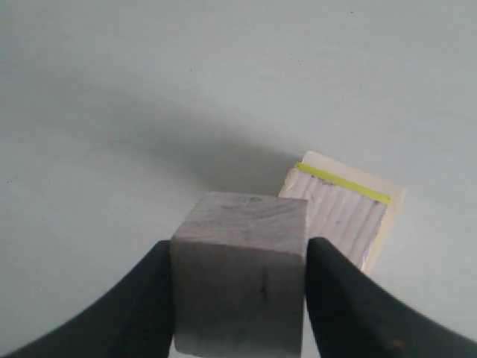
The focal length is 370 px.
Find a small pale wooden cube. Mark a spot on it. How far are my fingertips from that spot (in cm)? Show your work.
Where the fingertips would meet: at (242, 268), depth: about 12.0 cm
Small pale wooden cube: at (239, 245), depth: about 9.7 cm
Ahead = object depth - fingertip depth = 9.7 - 12.0 = -2.3 cm
Right of the fingertips: about -0.1 cm
Down from the fingertips: about -1.2 cm
Distance = sqrt(ahead^2 + right^2 + down^2) = sqrt((-2.3)^2 + (-0.1)^2 + (-1.2)^2) = 2.6 cm
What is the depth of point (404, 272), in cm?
33.5
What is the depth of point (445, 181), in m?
0.34
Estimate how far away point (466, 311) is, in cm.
31.8
